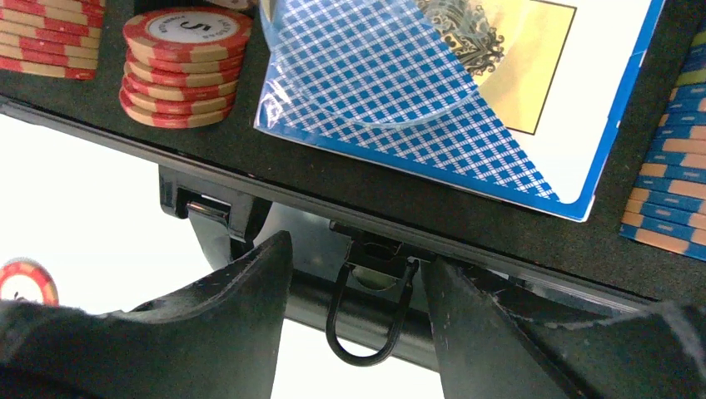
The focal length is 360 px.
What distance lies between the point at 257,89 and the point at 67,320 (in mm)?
81

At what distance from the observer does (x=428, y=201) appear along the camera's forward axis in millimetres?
105

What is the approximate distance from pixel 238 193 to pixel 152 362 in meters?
0.070

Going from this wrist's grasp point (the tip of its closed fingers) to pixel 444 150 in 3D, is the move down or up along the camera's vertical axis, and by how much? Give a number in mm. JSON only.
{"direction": "up", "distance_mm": 31}

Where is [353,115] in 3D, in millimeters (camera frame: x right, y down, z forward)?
(-1, -24, 100)

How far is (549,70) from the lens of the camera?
9.6 centimetres

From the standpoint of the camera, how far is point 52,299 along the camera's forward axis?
0.560 feet

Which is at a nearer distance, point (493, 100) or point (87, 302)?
point (493, 100)

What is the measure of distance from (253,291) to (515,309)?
62 millimetres

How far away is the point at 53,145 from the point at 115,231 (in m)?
0.048

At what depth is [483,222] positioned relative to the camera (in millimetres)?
103

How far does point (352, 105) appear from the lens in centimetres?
10.0

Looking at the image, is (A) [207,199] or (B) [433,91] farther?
(A) [207,199]

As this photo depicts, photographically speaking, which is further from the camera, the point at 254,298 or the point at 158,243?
the point at 158,243

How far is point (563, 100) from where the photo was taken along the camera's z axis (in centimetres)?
9.7

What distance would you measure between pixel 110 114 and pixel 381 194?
95 mm

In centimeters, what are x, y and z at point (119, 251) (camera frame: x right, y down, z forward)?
(-10.9, 2.3, 16.3)

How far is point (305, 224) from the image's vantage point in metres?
0.138

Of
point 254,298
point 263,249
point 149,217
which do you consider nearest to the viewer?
point 254,298

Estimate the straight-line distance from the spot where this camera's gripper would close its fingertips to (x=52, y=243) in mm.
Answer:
145

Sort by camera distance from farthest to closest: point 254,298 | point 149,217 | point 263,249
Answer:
point 149,217 → point 263,249 → point 254,298

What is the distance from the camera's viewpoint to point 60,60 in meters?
0.111

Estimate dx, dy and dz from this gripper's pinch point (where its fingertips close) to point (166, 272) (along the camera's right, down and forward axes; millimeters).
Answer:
(-85, 15, 12)

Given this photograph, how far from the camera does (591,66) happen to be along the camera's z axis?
0.326ft

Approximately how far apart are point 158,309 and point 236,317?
0.016 m

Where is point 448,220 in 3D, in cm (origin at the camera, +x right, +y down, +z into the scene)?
(2.7, 0.6, 10.5)

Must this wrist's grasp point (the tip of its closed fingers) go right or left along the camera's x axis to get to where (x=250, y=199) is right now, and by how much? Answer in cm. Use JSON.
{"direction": "left", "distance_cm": 3.4}
